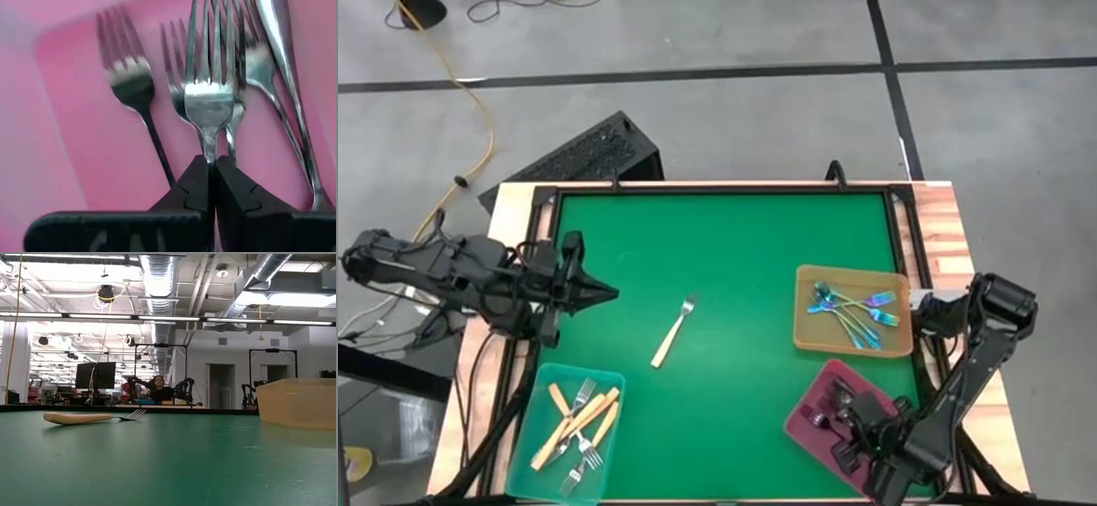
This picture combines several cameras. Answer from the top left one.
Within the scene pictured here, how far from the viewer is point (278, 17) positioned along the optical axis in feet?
0.428

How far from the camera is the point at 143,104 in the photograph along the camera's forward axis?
0.149 metres

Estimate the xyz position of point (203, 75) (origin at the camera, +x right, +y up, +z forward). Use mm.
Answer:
(18, 25, 112)

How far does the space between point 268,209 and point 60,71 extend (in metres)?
0.158

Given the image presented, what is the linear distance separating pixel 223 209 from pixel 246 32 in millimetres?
106

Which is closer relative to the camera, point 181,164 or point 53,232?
point 53,232

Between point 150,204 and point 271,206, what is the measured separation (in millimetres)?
118

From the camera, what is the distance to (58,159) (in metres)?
0.175

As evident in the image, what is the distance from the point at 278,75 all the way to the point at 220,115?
2.41 inches

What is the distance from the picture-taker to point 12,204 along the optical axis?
183mm

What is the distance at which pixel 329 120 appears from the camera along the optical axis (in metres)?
0.135

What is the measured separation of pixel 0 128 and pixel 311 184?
22.4cm

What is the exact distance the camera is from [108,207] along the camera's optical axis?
0.168 meters

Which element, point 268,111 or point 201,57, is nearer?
point 201,57

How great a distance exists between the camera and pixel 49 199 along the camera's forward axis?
0.588 feet

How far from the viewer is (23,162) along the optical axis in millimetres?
179

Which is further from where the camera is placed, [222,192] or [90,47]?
[90,47]

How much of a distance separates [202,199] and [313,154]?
0.112 m

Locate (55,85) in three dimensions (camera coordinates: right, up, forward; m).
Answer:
(-0.078, 0.029, 0.165)

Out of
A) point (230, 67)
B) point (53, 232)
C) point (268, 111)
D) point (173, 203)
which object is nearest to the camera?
point (53, 232)

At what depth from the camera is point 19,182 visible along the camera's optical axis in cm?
18.1

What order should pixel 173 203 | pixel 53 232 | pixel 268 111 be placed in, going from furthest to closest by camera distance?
1. pixel 268 111
2. pixel 173 203
3. pixel 53 232

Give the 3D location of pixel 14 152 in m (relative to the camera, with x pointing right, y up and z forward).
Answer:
(-0.115, -0.020, 0.179)

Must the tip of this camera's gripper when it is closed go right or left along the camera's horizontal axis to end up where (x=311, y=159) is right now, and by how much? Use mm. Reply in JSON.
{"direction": "right", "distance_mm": 72}

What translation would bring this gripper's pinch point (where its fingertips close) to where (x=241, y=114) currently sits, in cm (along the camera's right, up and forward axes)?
(2.8, 2.7, 3.9)

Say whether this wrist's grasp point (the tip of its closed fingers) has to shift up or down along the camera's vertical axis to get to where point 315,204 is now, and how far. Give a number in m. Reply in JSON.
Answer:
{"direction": "down", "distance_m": 0.032}

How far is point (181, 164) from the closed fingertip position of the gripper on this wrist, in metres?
0.051
